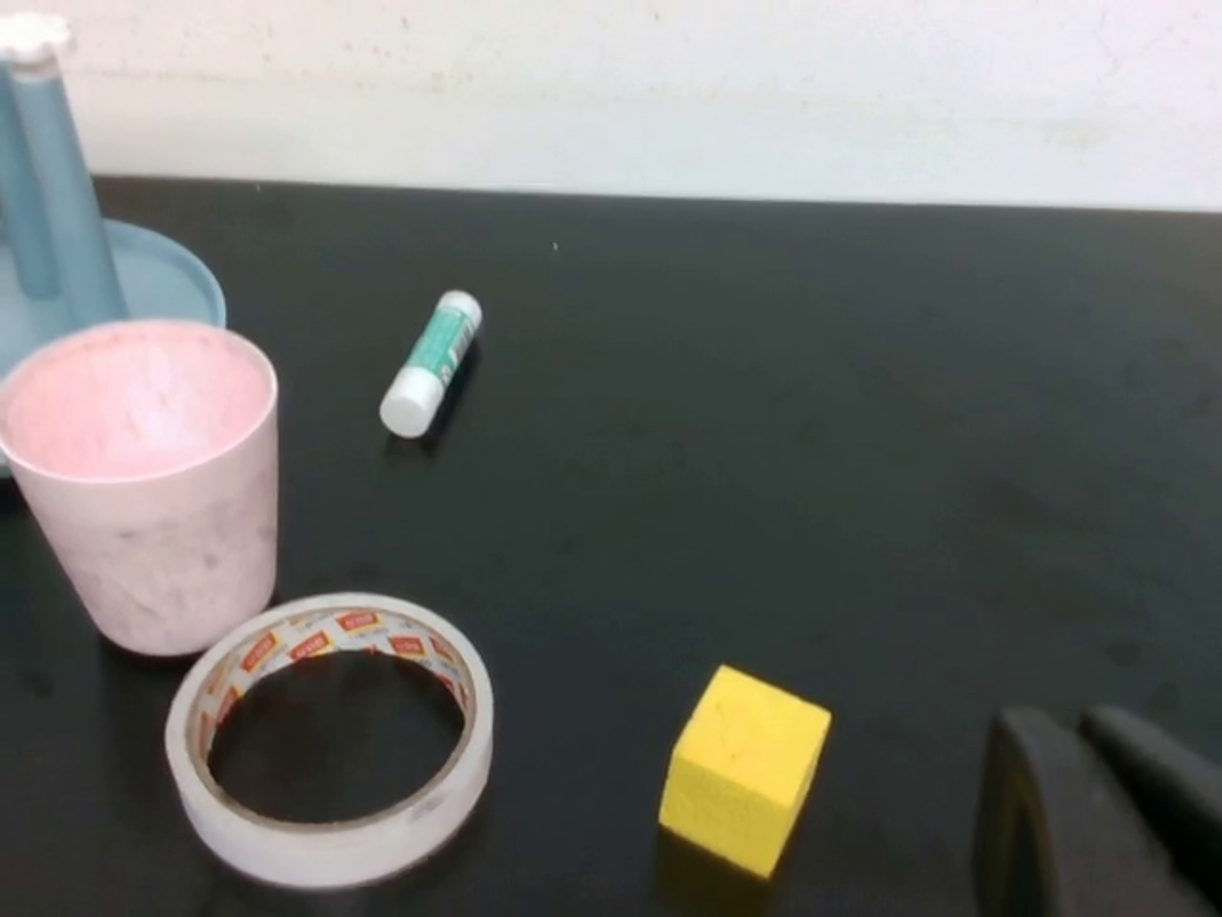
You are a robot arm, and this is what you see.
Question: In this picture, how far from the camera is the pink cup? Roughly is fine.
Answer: Approx. 0.37 m.

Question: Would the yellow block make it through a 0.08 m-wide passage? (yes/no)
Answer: Yes.

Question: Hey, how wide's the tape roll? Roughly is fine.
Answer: Approx. 0.09 m.

